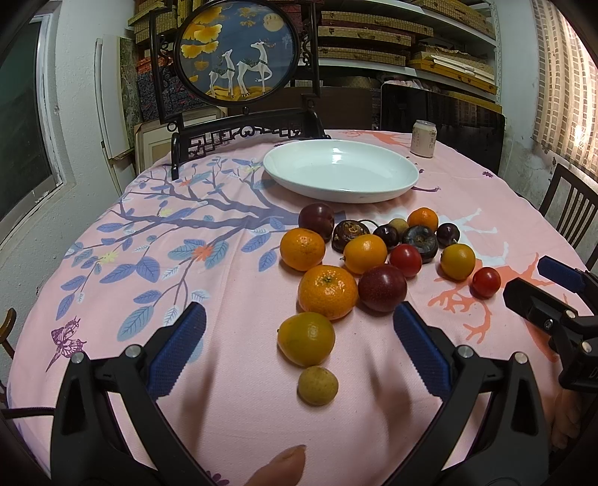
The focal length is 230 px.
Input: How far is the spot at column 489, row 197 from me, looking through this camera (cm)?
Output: 32.5 cm.
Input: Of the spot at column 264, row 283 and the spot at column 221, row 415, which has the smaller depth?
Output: The spot at column 221, row 415.
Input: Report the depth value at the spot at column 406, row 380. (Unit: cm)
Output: 12.1 cm.
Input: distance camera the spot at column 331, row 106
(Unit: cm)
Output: 111.5 cm.
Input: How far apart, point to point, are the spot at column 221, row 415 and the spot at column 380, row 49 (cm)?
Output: 157.5 cm.
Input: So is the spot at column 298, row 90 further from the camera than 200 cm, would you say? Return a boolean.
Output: False
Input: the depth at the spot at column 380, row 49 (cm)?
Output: 95.5 cm.
